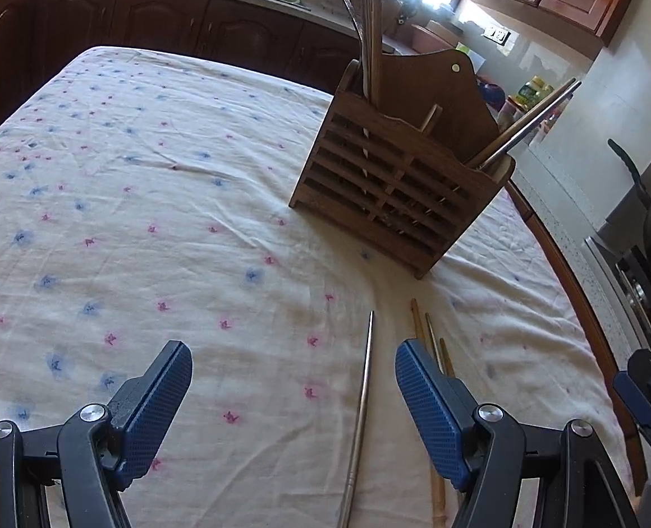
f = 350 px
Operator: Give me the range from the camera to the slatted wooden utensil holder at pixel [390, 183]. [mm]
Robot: It's roughly 265 mm from the lens.
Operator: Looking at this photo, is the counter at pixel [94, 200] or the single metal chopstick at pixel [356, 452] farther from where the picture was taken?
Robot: The counter.
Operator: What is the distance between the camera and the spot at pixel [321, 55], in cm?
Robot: Approximately 113.1 cm.
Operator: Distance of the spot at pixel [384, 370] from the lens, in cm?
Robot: It's roughly 23.0 cm from the lens.
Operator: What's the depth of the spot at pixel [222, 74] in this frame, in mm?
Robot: Roughly 431 mm from the viewpoint.
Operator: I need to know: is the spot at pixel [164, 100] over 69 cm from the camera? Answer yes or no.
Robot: No.
